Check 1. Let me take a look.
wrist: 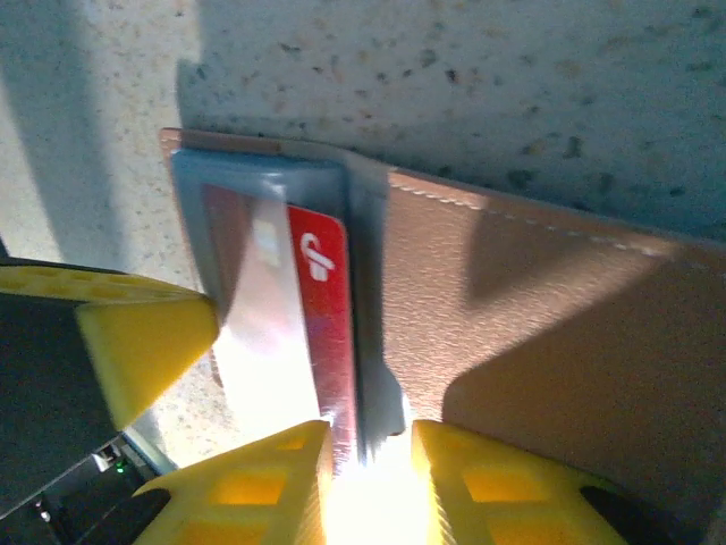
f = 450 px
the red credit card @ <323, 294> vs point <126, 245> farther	Point <126, 245>.
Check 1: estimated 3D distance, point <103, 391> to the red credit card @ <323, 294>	2.5 inches.
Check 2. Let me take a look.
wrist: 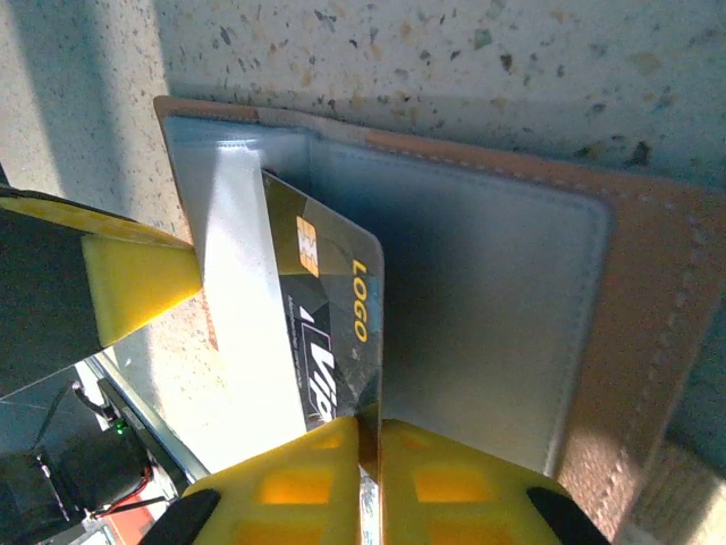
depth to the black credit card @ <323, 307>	3.7 inches.
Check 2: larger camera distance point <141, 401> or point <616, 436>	Point <141, 401>.
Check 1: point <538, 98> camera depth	2.7 inches.
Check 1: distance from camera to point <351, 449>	4.4 inches.
